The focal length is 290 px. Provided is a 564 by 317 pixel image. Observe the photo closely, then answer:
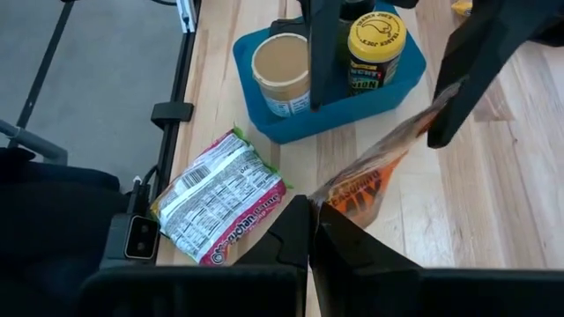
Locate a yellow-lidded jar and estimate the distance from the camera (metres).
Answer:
[375, 40], 0.249 metres

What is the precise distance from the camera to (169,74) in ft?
5.038

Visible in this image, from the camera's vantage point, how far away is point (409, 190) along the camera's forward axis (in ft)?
1.005

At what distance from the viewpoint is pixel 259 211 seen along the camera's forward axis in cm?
30.0

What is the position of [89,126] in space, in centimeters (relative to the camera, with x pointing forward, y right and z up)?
(151.7, -103.3, 17.9)

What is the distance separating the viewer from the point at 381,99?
0.304 m

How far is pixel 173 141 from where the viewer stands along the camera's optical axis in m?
0.382

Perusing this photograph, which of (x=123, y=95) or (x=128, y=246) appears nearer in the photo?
(x=128, y=246)

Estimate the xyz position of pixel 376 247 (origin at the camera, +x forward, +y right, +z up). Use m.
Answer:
(0.066, 0.022, -0.021)

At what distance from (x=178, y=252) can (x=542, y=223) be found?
1.238ft

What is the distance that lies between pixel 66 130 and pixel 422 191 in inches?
71.47

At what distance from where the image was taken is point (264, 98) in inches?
11.45

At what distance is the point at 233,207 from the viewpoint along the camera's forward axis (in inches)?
11.49

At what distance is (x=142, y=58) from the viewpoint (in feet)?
5.311

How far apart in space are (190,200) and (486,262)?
11.58 inches

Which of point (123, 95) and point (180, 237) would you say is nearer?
point (180, 237)

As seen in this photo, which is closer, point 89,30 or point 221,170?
point 221,170

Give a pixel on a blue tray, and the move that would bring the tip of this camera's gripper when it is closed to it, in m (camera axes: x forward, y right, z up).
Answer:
[290,123], offset (0.188, -0.002, 0.056)

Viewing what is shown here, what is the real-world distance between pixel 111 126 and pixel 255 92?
4.803 ft
